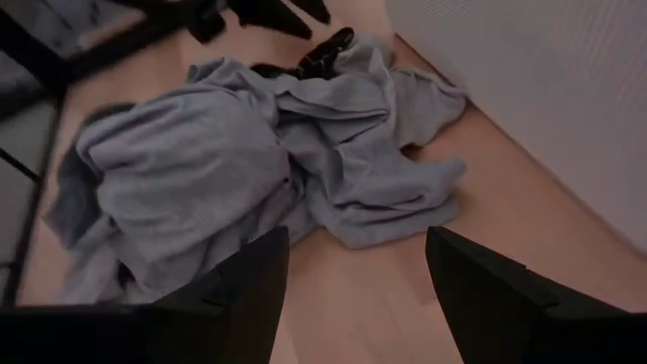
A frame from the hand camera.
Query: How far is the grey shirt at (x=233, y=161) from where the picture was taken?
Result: Approximately 0.203m.
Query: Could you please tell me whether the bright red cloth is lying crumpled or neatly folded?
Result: The cloth is actually grey rather than bright red, and it is lying crumpled.
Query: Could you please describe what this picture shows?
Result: A dimly lit view past two dark gripper fingers shows a piece of fabric bunched up on a flat, light brownish surface, with a pale panel at the upper right and dark bars at the left.
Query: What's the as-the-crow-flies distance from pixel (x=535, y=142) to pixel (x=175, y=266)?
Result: Approximately 0.251m.
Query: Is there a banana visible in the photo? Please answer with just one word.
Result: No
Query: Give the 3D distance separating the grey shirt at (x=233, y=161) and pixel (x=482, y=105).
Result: Approximately 0.193m.
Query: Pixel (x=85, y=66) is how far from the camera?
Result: Approximately 0.534m.
